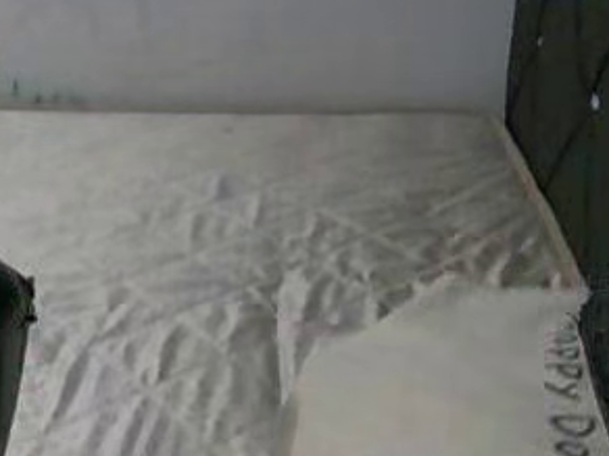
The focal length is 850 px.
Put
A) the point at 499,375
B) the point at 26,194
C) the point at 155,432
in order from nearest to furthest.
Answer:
the point at 499,375, the point at 155,432, the point at 26,194

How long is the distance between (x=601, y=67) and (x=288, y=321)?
16.27 inches

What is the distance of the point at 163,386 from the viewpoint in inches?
30.23

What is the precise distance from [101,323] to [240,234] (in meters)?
0.237

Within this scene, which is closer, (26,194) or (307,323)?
(307,323)

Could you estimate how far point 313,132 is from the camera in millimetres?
1314

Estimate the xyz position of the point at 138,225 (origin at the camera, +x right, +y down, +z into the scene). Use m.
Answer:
(-0.207, -0.002, 1.045)

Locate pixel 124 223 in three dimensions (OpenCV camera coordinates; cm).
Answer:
(-22.6, -0.4, 105.0)

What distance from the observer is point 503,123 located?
134.6 cm

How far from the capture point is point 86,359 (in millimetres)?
803

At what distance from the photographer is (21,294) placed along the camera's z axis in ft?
0.318

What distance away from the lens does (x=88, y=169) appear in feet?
3.917

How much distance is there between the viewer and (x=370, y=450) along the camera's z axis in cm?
48.7

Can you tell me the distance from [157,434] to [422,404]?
11.58 inches

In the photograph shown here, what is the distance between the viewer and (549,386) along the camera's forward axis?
0.493 metres

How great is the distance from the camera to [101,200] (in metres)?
1.104

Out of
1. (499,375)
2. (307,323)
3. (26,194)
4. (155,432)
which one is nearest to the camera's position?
(499,375)

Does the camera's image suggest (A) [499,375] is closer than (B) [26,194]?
Yes

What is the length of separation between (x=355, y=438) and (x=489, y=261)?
0.502 metres

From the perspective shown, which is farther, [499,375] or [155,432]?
[155,432]

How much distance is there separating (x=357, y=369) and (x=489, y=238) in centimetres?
47.8

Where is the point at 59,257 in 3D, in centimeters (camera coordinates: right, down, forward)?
(-28.6, 3.5, 97.4)

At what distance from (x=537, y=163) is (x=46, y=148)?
2.310ft
